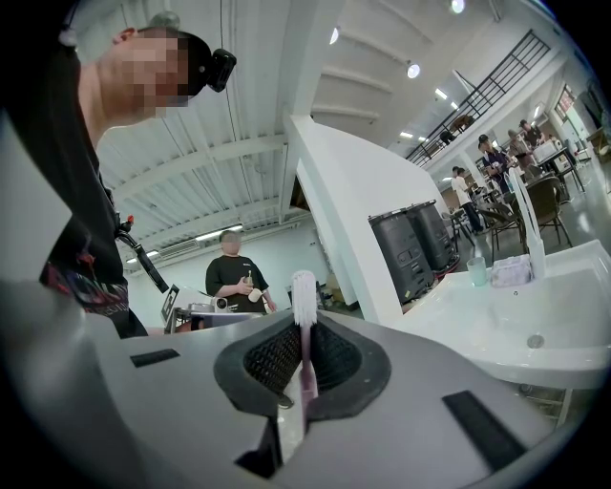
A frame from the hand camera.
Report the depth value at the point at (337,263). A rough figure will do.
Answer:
187 cm
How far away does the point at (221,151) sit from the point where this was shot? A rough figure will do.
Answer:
146 cm
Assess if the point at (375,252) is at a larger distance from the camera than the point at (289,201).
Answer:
no
